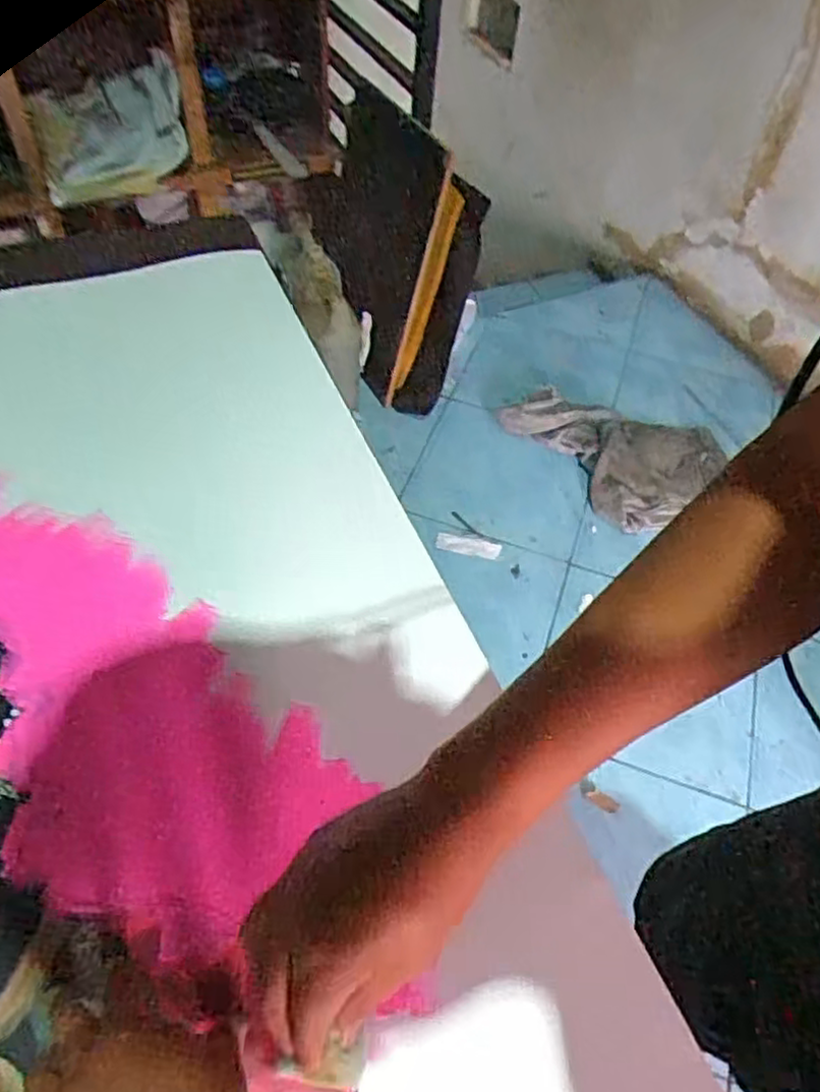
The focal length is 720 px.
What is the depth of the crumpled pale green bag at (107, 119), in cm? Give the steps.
Opposite edges: (37, 141), (181, 106)
True size: about 32.8 cm
Apparent size = sqrt((181 - 37)^2 + (141 - 106)^2) = 148 px
Distance = focal length * true size / apparent size = 720 * 32.8 / 148 = 159.6 cm
